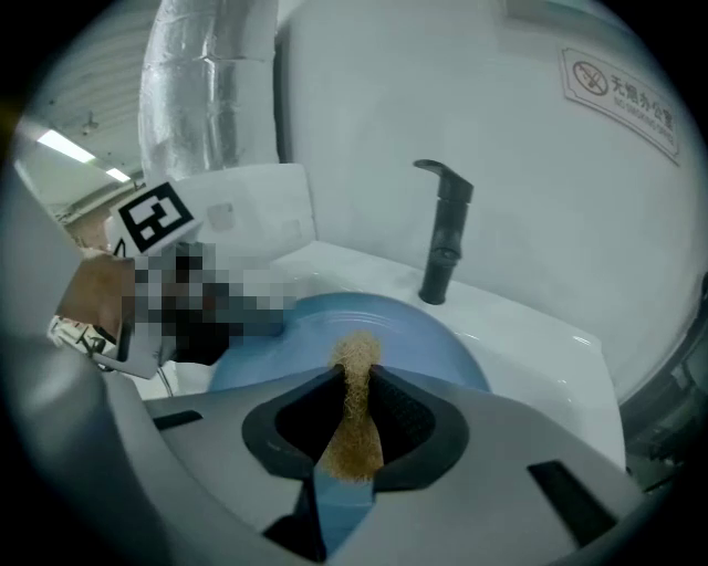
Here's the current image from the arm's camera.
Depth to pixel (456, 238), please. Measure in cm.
Pixel (456, 238) is at a depth of 16 cm.
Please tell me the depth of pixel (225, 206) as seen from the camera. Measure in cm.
Pixel (225, 206) has a depth from the camera of 29 cm.
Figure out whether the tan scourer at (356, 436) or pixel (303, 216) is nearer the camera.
Between pixel (303, 216) and the tan scourer at (356, 436), the one more in the foreground is the tan scourer at (356, 436).
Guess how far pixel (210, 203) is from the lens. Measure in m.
Pixel (210, 203) is at a depth of 0.27 m.
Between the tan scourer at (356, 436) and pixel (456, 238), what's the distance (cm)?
Taking depth into account, the tan scourer at (356, 436) and pixel (456, 238) are 20 cm apart.
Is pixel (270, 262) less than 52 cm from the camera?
yep
